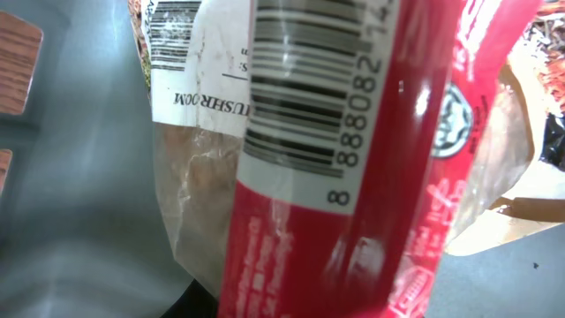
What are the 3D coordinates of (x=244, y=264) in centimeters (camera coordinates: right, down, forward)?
(-0.7, 1.9, 5.2)

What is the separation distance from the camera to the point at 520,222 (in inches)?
3.83

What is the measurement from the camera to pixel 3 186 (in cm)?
8.4

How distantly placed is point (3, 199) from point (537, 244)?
175 mm

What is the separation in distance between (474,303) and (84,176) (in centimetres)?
14.1

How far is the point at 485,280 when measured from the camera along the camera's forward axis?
0.332 feet

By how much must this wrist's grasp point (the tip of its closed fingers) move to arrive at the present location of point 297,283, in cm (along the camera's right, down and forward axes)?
(0.3, -1.2, -4.6)

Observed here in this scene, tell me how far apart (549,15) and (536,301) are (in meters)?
0.095

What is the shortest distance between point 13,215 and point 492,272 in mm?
159

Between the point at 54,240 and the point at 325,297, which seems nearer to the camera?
the point at 325,297

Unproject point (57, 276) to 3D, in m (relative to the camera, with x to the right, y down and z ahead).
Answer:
(-0.075, 0.038, 0.094)

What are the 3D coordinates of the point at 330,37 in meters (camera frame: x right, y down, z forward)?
(0.007, -0.019, 0.043)

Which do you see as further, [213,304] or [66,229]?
[66,229]

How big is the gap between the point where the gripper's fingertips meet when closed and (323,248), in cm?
5.1

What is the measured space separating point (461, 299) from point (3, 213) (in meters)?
0.152

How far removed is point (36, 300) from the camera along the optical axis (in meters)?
0.092

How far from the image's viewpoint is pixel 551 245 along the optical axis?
101mm

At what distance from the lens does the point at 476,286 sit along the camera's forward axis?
0.332 ft

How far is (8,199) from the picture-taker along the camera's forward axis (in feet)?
0.278

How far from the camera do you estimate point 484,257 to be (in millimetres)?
101

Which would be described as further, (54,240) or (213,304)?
(54,240)

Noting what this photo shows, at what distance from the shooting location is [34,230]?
0.089 meters

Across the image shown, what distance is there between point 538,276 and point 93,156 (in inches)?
6.24
